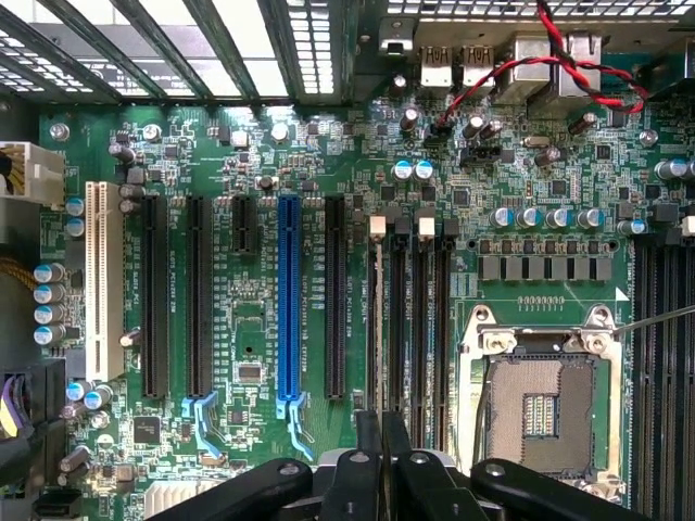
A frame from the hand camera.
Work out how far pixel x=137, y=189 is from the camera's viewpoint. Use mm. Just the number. 190
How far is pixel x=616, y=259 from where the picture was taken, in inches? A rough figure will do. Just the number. 8
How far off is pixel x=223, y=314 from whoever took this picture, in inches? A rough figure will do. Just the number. 8
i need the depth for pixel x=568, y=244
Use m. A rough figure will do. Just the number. 0.20
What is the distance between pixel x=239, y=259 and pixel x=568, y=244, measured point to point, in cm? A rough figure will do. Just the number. 15
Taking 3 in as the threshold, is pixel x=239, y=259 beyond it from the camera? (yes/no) yes
